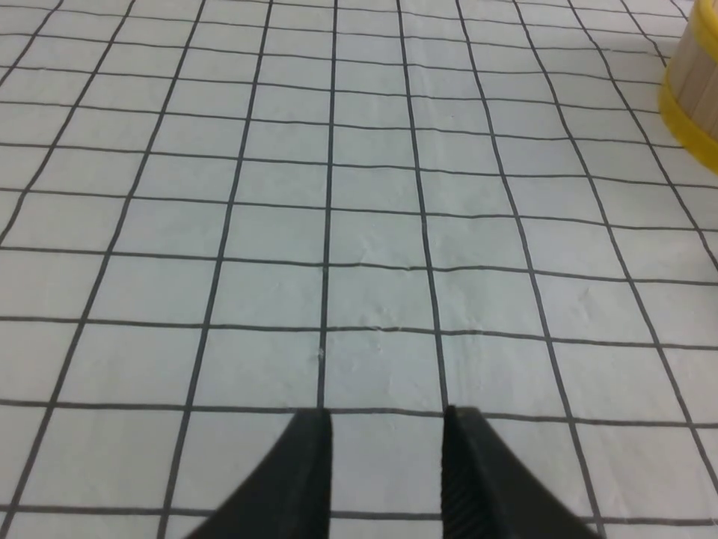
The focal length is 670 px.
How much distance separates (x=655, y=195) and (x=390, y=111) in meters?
0.160

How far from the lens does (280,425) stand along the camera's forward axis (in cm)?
24.3

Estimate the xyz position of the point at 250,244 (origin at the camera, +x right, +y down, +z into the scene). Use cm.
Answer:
(-5.0, -1.2, 31.3)

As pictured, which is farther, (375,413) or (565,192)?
(565,192)

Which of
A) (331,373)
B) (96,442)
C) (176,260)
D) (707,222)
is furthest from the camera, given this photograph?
(707,222)

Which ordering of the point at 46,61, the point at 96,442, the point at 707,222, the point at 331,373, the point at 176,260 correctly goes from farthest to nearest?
the point at 46,61, the point at 707,222, the point at 176,260, the point at 331,373, the point at 96,442

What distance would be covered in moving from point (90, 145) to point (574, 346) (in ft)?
0.866

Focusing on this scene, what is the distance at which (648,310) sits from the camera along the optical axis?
30.5 cm

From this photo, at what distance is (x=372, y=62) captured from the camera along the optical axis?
1.511 ft

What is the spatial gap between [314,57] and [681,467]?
33.6 centimetres

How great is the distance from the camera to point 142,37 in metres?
0.455

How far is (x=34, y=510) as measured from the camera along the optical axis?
212mm

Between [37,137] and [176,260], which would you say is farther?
[37,137]

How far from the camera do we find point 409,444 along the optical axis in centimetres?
24.2

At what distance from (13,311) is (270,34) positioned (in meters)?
0.284

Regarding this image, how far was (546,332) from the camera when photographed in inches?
11.39

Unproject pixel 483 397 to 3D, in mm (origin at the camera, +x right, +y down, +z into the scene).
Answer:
(48, 50, 260)

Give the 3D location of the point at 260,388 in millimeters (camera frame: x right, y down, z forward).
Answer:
(-37, 45, 254)

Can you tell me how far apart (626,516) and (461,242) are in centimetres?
14.5

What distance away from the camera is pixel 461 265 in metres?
0.316

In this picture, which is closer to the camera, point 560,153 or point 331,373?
point 331,373

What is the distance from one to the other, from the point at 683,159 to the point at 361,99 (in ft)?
0.644

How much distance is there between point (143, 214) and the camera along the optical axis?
1.059 ft
